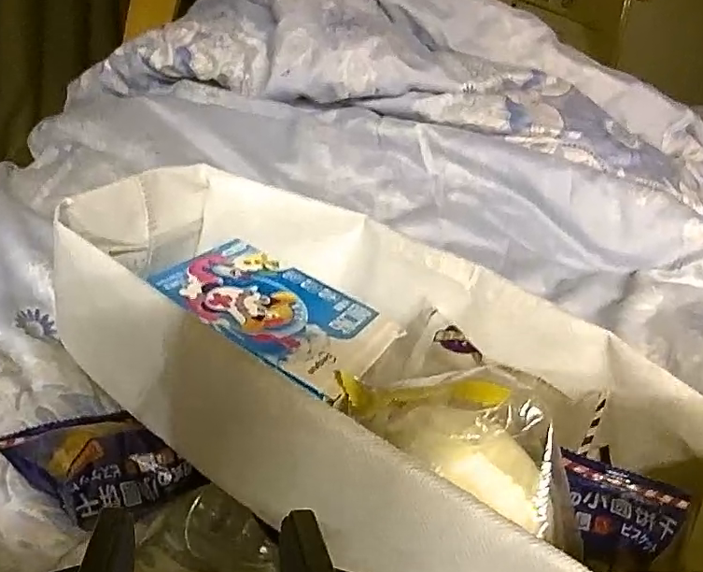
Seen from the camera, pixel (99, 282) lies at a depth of 7.5 inches.
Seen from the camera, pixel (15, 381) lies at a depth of 8.4 inches.
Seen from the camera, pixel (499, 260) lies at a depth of 17.4 inches.
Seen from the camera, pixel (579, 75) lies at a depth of 22.7 inches.
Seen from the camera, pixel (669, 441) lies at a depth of 9.6 inches.
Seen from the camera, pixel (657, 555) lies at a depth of 7.0 inches.
